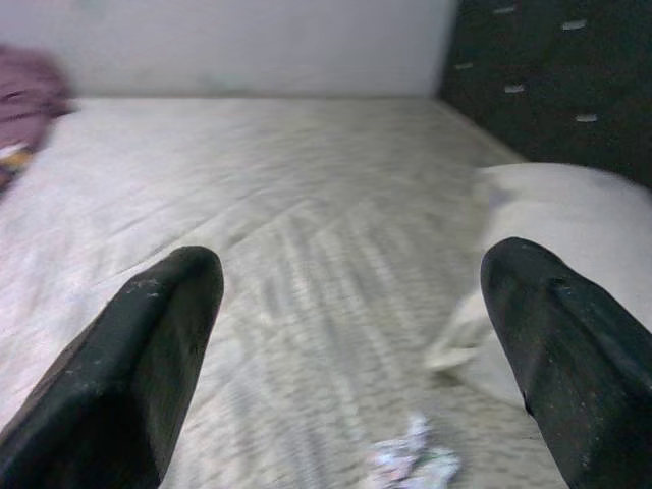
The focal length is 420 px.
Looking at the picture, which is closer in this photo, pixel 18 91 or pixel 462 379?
pixel 462 379

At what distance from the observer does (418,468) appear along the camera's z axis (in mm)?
445

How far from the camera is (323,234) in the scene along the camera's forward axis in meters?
0.792

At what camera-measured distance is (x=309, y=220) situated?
0.826 m

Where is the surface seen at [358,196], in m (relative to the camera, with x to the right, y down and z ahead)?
(0.063, -0.109, 0.915)

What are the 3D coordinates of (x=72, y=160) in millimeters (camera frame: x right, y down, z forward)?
(-581, -194, 933)

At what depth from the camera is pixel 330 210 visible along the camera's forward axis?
86.1cm

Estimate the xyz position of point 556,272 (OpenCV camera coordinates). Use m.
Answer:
(0.043, 0.005, 0.078)

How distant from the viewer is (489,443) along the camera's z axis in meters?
0.484

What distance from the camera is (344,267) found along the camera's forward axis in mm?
719

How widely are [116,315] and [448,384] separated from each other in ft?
1.785

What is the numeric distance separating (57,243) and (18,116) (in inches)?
20.59

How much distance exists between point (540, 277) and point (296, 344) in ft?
1.721

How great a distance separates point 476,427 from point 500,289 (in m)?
0.478

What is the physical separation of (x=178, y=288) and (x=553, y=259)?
74mm

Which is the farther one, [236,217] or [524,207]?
[236,217]

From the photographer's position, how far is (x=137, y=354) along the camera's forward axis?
60mm

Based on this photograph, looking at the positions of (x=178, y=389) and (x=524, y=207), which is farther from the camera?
(x=524, y=207)

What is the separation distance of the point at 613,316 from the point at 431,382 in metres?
0.517

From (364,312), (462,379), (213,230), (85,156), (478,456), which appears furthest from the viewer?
(85,156)

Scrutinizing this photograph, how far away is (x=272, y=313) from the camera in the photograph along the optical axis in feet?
2.036

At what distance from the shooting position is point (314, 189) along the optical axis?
92.3cm

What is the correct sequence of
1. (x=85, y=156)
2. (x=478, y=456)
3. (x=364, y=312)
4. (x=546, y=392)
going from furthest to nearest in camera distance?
1. (x=85, y=156)
2. (x=364, y=312)
3. (x=478, y=456)
4. (x=546, y=392)
